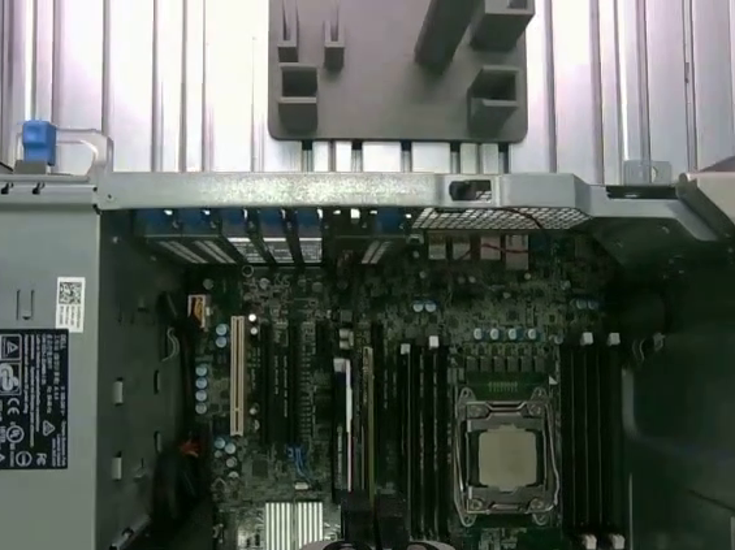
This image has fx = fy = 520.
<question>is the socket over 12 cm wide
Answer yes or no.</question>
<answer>no</answer>
